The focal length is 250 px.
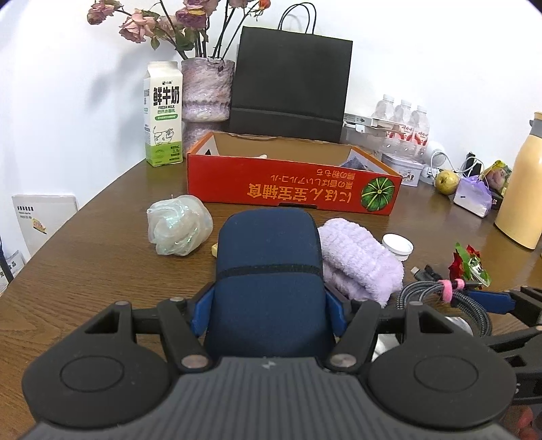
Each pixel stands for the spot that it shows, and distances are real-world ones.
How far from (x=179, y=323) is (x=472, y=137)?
1.010 metres

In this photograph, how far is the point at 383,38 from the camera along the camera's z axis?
50.9cm

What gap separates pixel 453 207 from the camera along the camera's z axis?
49.2 cm

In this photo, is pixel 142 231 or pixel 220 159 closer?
pixel 142 231

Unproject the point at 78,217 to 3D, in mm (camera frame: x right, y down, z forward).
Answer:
(-269, -12, 281)

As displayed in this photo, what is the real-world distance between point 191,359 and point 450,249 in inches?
15.12

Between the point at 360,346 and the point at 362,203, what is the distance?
13.14 inches

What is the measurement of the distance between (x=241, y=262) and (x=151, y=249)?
145mm

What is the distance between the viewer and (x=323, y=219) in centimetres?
34.6

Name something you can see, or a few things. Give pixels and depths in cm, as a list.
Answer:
- crumpled plastic bag [180, 230]: 21.5 cm
- desk [85, 271]: 19.7 cm
- navy case [269, 271]: 14.1 cm

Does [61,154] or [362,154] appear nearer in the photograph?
[362,154]

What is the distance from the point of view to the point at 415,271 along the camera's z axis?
0.250m

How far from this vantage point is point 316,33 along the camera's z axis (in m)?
0.512

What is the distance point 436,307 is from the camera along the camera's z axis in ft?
0.651

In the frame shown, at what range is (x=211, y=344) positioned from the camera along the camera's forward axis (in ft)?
0.390

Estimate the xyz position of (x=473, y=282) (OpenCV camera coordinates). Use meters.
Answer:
(0.195, 0.054, 0.180)

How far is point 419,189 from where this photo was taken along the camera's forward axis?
1.880 feet

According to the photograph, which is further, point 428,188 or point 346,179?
point 428,188
